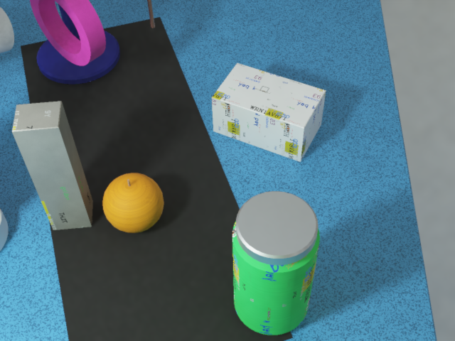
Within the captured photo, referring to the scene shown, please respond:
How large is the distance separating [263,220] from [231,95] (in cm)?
27.7

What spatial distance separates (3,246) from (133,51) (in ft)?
1.24

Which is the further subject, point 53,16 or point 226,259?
point 53,16

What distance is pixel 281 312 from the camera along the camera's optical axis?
1.992 feet

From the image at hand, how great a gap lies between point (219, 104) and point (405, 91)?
4.329 feet

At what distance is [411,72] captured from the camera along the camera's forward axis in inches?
79.88

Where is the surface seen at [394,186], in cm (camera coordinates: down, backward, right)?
(2.0, -77.8, 21.0)

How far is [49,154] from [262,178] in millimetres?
276

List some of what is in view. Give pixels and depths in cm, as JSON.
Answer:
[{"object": "box", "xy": [53, 163], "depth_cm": 65.2}]

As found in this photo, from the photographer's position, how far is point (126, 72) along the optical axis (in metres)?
0.93

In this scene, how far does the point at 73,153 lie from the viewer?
0.68 metres

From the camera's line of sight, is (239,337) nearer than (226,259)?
Yes

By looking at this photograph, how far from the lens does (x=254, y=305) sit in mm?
605

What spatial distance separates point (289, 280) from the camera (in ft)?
1.84

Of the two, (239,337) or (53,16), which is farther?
(53,16)

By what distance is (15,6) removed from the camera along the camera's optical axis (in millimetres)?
1040

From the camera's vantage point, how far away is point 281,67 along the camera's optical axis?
3.042 ft

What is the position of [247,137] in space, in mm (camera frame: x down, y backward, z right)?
(-44, -819, 27)
